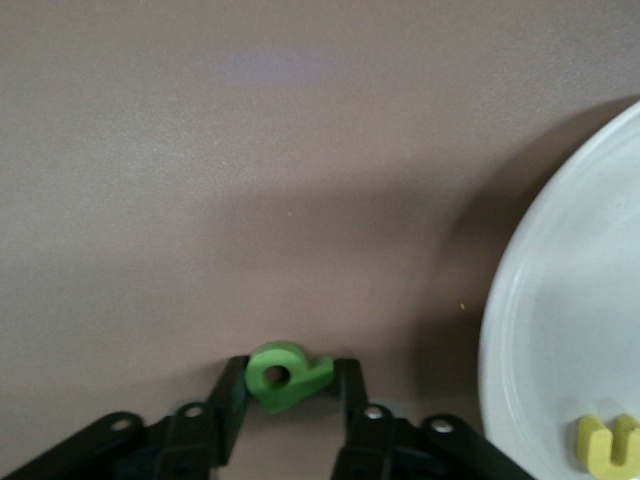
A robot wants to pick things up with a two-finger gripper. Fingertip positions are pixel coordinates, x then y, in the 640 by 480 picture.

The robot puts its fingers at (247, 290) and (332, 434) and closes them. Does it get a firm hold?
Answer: Yes

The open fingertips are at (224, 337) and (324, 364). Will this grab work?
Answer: No

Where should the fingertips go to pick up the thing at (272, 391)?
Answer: [[263, 313], [319, 413]]

